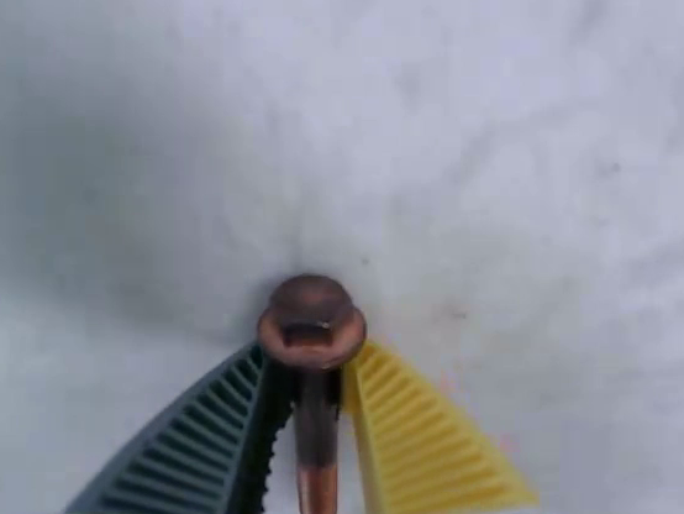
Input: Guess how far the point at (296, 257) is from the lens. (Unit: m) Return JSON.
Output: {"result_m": 0.121}
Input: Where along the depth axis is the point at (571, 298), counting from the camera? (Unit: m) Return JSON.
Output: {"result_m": 0.124}
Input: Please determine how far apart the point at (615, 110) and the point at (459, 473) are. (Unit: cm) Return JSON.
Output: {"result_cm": 7.0}
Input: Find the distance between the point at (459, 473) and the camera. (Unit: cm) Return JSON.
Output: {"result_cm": 9.0}
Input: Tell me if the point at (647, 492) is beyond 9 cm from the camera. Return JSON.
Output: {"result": true}
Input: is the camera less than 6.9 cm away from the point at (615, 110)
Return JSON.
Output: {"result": false}
